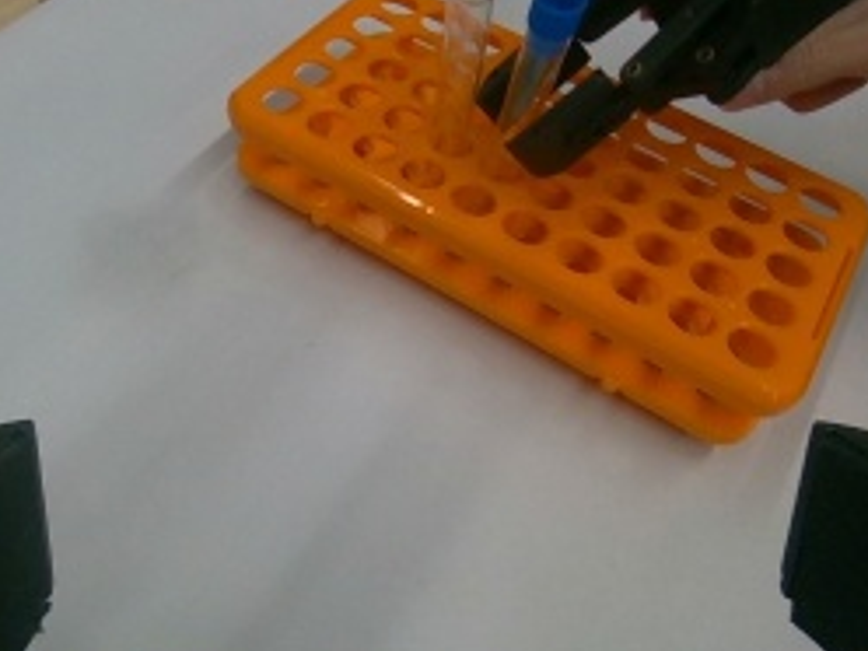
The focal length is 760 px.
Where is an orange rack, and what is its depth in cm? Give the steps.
Position in the image: (659, 264)
Edge pixels: (272, 63), (823, 339)
Apparent span = sqrt((823 - 272)^2 + (339 - 63)^2) = 616 px
Physical span: about 23.8 cm
Depth = focal length * physical span / apparent span = 760 * 23.8 / 616 = 29.4 cm
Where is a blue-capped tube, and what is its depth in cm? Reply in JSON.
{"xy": [544, 19], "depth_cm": 22.8}
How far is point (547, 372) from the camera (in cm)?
30.8
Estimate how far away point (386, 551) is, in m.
0.265
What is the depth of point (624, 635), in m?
0.256
